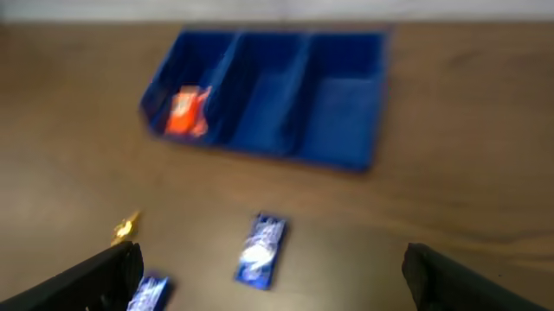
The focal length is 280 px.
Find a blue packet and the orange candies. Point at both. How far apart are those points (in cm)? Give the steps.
Blue packet: at (262, 250), depth ~ 30.6 cm
Orange candies: at (187, 114), depth ~ 41.1 cm
Difference in the image plane ~ 20.0 cm
Depth difference = 41.1 - 30.6 = 10.5 cm
Distance = sqrt(difference in the image plane**2 + depth difference**2) = sqrt(20.0**2 + 10.5**2) = 22.6 cm
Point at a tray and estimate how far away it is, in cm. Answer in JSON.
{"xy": [347, 130], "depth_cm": 37.7}
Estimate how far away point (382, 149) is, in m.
0.36
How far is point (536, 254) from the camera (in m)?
0.27
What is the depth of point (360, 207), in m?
0.33
